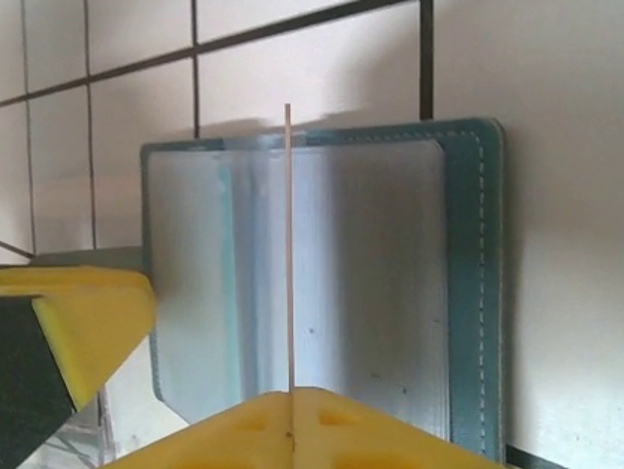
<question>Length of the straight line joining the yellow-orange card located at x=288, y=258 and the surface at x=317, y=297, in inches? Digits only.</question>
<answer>0.5</answer>
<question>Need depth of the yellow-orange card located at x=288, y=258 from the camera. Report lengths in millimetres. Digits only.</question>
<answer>158</answer>
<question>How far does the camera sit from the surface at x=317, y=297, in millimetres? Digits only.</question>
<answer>157</answer>
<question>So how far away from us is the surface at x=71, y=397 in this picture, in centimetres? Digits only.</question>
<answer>17.0</answer>
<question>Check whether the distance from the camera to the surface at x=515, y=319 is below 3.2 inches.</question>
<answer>No.</answer>
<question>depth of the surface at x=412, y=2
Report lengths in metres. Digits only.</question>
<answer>0.134</answer>
